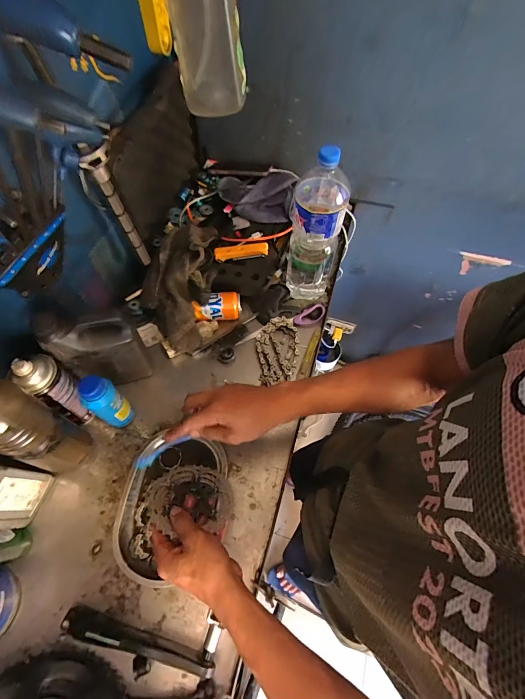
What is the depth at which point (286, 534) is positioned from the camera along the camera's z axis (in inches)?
49.80

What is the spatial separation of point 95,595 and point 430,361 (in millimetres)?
582

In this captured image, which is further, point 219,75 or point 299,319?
point 299,319

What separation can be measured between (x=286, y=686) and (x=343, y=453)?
29.3 centimetres

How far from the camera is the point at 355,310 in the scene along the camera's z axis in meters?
1.231

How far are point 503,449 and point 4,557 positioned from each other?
0.600m

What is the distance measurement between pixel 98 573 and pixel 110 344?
343 millimetres

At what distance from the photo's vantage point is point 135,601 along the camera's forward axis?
471 millimetres

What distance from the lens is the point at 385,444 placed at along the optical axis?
0.402m

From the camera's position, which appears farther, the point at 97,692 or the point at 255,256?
the point at 255,256

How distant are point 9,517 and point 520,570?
1.899 feet

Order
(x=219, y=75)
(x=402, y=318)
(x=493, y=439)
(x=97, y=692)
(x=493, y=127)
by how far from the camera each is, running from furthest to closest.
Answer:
(x=402, y=318) > (x=493, y=127) > (x=97, y=692) > (x=219, y=75) > (x=493, y=439)

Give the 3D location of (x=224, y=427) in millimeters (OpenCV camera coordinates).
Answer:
(-50, 104, 432)

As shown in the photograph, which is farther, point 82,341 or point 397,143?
point 397,143

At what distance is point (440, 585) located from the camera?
23.8 centimetres

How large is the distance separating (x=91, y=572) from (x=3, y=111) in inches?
22.46

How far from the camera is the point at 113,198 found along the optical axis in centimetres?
50.4

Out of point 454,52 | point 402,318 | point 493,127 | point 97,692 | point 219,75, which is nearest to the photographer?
point 219,75

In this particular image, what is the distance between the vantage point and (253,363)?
66.8 centimetres

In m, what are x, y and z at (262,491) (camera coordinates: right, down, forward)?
(0.000, 0.236, 0.543)

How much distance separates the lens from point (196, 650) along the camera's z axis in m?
0.448

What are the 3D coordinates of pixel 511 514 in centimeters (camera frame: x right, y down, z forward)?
(15.0, 10.0, 19.7)

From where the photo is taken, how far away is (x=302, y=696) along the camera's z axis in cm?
30.6
